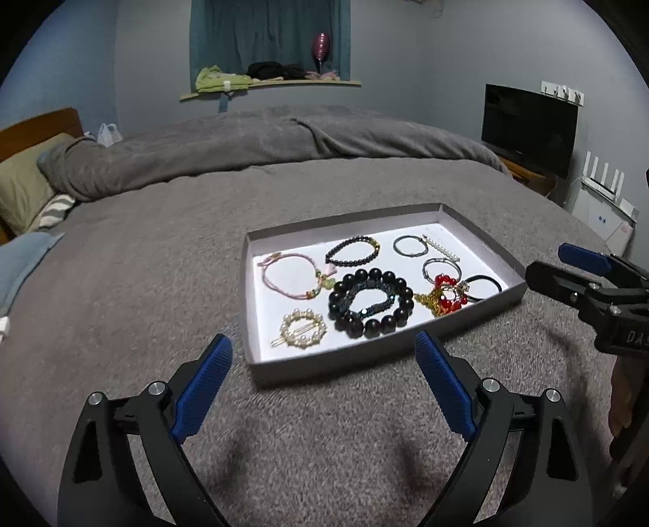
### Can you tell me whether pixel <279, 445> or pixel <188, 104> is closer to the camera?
Pixel <279, 445>

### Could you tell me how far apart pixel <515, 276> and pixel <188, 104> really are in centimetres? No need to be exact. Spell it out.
Two hundred thirty-nine centimetres

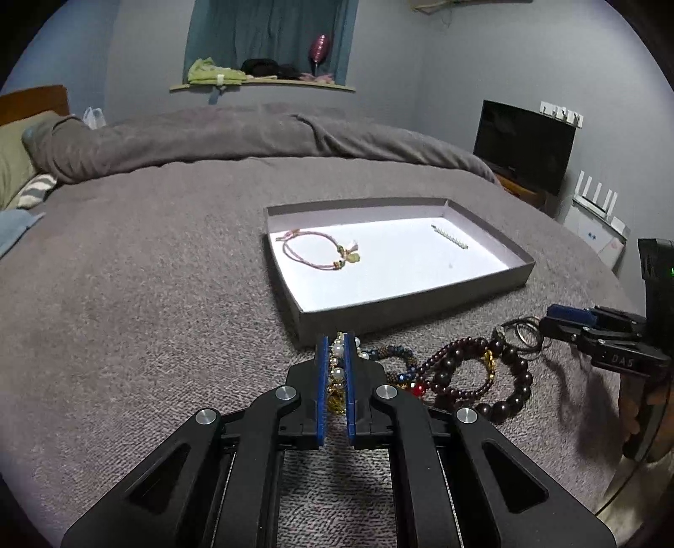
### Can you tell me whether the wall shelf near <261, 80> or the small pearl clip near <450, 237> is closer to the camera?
The small pearl clip

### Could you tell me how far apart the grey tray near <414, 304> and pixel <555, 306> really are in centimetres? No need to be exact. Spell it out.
Sixteen centimetres

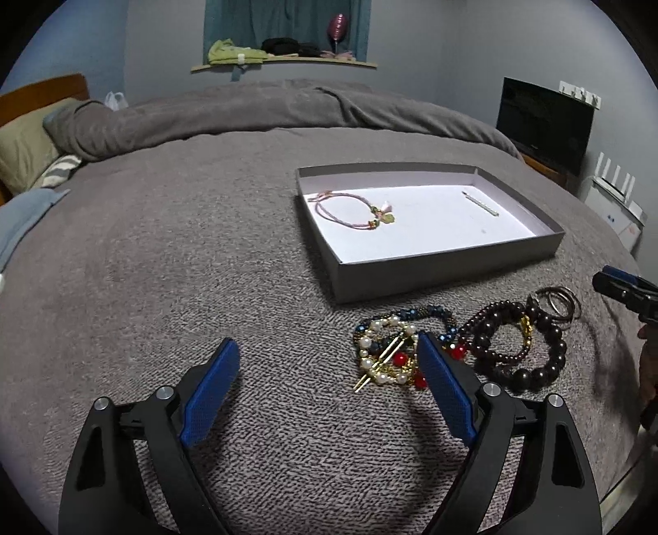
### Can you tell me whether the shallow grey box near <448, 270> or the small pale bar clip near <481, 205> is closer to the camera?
The shallow grey box

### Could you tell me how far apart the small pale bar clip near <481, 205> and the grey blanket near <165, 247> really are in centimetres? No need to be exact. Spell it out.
Thirty-nine centimetres

